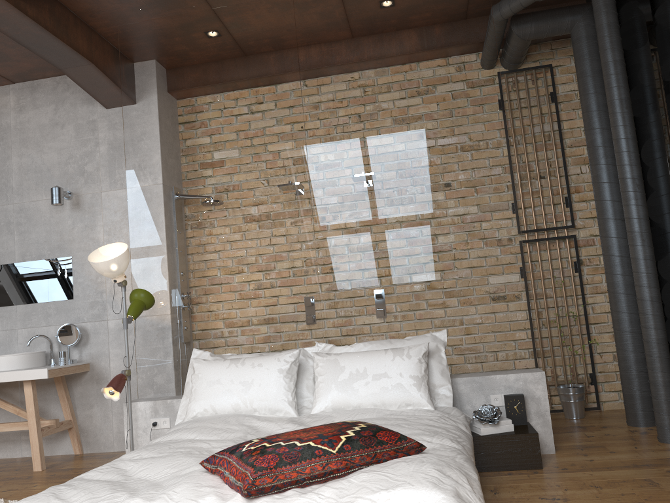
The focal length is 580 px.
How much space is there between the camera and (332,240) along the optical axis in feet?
13.5

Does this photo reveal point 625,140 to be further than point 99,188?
No

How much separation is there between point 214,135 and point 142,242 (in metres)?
0.96

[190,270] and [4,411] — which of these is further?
[4,411]

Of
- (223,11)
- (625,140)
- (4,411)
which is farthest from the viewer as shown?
(4,411)

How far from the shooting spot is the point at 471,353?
12.7 feet

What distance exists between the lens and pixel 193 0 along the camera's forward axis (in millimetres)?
4303

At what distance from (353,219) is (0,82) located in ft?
12.1

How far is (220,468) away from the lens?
2.12 metres

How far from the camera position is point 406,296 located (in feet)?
13.1

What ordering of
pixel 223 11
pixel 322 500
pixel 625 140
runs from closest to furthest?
pixel 322 500 < pixel 625 140 < pixel 223 11

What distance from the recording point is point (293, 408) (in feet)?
11.2

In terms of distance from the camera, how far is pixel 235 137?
430 cm

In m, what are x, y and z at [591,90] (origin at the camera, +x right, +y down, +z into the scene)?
(1.89, -1.18, 4.28)

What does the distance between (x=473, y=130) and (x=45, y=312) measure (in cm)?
392

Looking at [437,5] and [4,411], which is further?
[4,411]

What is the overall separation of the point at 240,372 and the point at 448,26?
2772mm

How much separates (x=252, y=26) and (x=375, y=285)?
7.05 ft

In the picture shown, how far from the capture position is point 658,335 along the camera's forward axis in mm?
3588

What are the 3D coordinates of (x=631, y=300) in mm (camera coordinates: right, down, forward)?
(2091, 348, 4088)

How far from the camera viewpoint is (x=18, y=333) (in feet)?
16.8

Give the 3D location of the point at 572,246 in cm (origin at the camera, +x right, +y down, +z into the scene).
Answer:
(195, -4, 477)

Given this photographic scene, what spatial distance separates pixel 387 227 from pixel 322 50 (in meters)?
1.39
